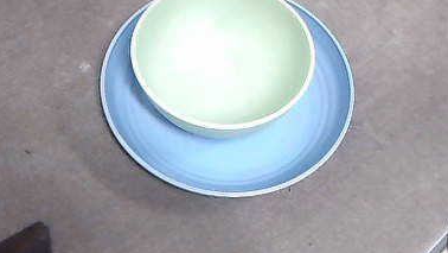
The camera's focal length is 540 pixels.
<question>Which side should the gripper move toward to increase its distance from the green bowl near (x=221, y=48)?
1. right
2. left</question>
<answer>1. right</answer>
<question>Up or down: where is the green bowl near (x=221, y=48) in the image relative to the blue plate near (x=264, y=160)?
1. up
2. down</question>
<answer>1. up</answer>
